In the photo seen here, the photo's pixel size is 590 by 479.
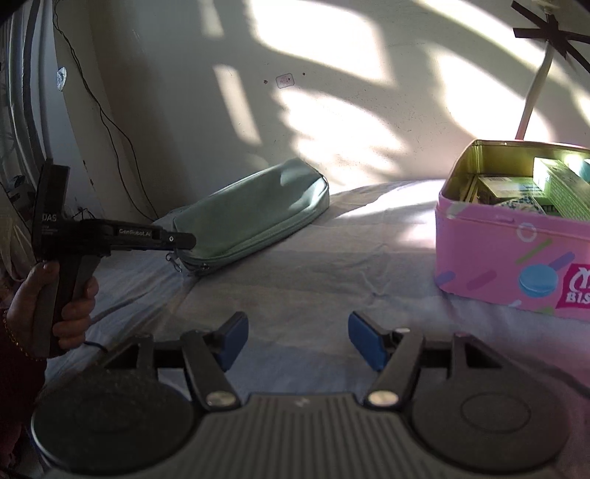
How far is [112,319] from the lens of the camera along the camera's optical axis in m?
0.279

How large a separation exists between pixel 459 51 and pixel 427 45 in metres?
0.054

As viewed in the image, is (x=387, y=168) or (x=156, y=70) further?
(x=156, y=70)

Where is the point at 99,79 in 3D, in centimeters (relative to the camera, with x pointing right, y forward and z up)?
(-63.1, 54.3, 54.6)

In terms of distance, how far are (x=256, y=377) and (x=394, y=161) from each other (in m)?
0.416

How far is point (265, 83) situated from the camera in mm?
444

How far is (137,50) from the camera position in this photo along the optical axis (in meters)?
0.471

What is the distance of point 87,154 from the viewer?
0.577 meters

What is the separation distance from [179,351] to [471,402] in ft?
0.287

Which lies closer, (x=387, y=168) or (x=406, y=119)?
(x=406, y=119)

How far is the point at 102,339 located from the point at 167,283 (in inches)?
4.53

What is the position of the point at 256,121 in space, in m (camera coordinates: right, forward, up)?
(-0.090, 0.500, 0.265)

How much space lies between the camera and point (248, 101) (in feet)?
1.568

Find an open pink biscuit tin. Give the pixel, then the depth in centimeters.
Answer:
(498, 258), 14.3 centimeters

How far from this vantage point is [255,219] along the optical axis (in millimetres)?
342

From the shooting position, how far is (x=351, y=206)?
388 mm

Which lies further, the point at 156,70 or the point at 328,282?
the point at 156,70

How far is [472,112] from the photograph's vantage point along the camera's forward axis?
33.6 centimetres
